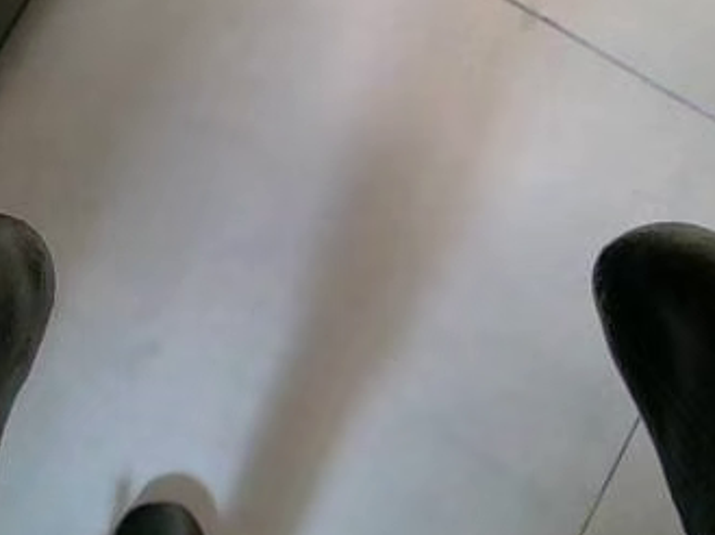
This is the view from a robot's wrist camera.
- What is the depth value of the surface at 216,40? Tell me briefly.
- 0.667 m or so.
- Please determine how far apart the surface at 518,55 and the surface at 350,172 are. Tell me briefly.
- 0.164 m or so.
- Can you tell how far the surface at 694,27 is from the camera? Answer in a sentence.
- It's roughly 0.732 m from the lens.
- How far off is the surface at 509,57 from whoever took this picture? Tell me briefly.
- Maybe 0.697 m.
